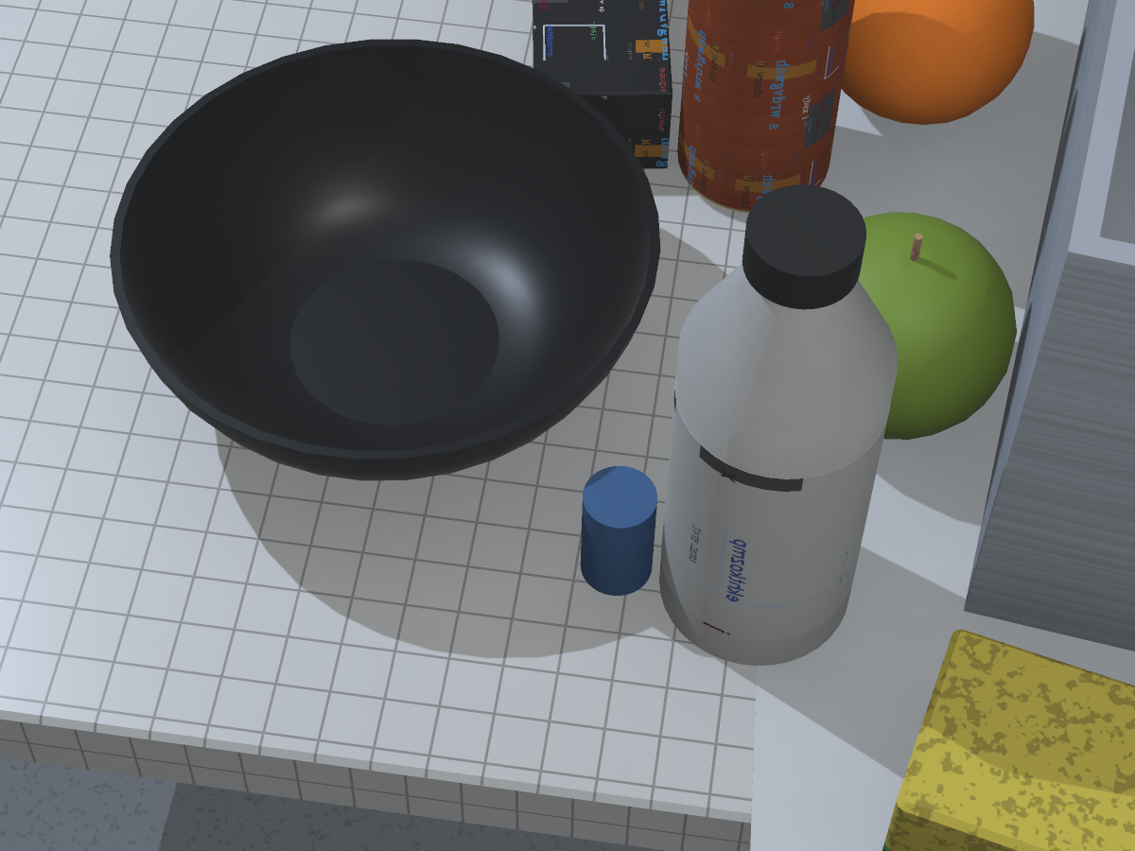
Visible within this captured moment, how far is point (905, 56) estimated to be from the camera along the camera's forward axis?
77.7 centimetres

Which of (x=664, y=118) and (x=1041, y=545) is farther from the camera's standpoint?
(x=664, y=118)

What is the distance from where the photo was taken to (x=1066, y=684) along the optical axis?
25.71 inches

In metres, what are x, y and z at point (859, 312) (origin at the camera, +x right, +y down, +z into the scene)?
(0.075, -0.029, 0.595)

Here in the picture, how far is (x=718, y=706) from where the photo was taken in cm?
68.8

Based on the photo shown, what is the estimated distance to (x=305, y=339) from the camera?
0.761 metres

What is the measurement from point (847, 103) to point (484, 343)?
0.558 ft

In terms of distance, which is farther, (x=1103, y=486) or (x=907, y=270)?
(x=907, y=270)

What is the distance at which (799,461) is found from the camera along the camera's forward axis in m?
0.609

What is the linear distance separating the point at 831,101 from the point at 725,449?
19.6 cm

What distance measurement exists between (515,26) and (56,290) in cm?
19.8

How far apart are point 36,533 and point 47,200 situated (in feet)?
0.450

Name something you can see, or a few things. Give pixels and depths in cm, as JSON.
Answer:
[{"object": "bottle", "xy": [776, 435], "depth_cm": 60.1}, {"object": "bowl", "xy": [386, 256], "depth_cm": 78.1}]

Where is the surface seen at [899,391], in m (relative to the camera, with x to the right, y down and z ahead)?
(0.100, -0.010, 0.701)

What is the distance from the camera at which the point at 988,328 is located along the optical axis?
702mm

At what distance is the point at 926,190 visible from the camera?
2.647ft

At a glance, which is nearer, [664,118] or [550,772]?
[550,772]

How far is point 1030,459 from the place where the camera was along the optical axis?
639 mm
